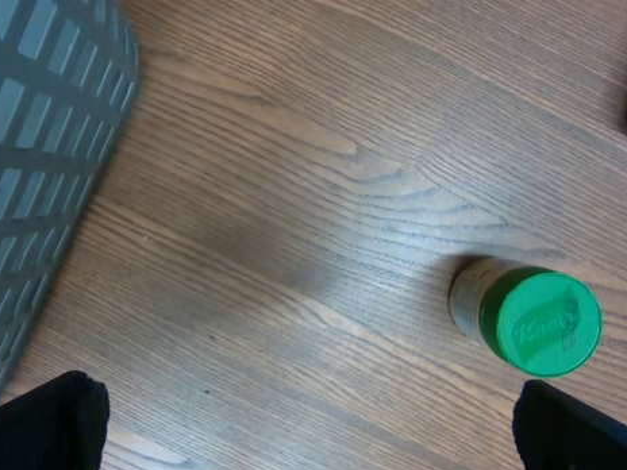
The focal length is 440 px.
How far in front of the tool tip does the grey plastic lattice basket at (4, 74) sit along the approach axis, ignoring sideways offset, in cm? Format: JSON
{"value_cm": 10.6}
For the jar, what's the left/right correction for the gripper, in cm? Format: JSON Positive means right.
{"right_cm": 13.2}
Along the approach direction, how far is the jar past the fingertips, in cm? Format: JSON
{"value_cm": 14.8}
